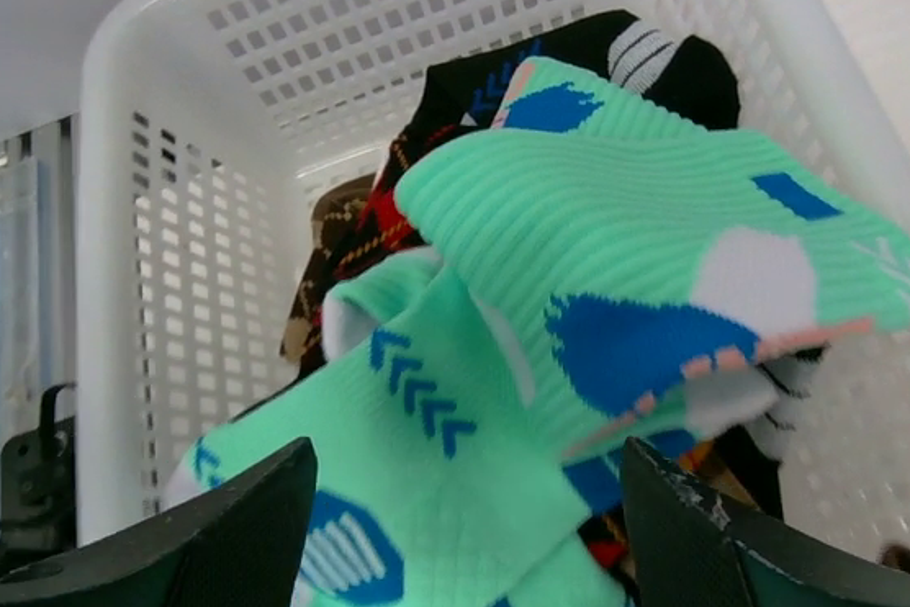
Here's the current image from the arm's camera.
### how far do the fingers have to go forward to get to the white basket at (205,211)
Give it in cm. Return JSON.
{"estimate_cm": 16.3}

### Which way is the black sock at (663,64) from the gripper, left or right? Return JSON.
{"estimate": "right"}

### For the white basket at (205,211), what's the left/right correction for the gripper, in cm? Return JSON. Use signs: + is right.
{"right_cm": -12.4}

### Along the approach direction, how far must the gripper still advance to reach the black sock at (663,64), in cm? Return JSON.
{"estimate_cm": 16.3}

